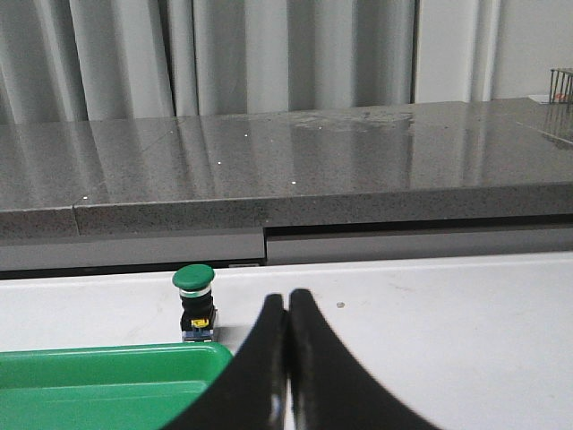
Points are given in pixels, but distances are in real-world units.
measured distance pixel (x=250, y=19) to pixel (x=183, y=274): 826 millimetres.
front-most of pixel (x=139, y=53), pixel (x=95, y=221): Pixel (x=95, y=221).
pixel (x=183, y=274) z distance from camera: 407 millimetres.
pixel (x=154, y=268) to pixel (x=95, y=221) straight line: 96 millimetres.
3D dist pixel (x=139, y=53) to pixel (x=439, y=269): 857 millimetres.
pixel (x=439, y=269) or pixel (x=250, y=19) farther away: Pixel (x=250, y=19).
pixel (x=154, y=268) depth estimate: 578 millimetres.
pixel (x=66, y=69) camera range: 1065 millimetres.
